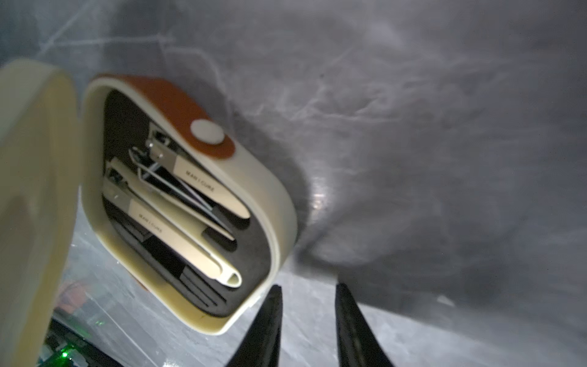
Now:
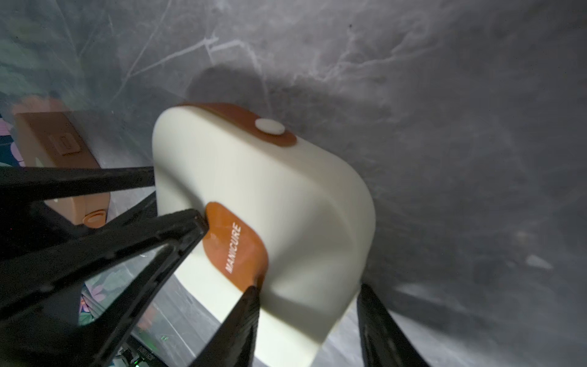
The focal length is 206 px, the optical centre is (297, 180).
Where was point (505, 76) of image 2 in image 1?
[445, 159]
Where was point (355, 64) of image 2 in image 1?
[322, 113]
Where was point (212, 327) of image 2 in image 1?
[158, 321]
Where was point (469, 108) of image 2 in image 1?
[414, 178]
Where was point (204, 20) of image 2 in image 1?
[158, 13]
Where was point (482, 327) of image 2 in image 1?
[399, 340]
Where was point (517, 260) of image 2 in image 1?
[431, 297]
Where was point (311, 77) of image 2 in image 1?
[278, 113]
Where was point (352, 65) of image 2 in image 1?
[319, 113]
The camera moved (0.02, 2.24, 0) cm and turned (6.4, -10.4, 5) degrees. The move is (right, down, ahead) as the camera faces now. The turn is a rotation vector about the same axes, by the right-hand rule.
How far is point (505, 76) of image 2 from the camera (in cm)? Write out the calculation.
Match in image 1: (445, 159)
Lens distortion: small, but non-square pixels can throw off triangulation
Depth by eye ≈ 5.5 cm
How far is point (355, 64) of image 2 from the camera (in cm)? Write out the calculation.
Match in image 1: (322, 113)
Lens distortion: small, but non-square pixels can throw off triangulation
Depth by eye ≈ 7.1 cm
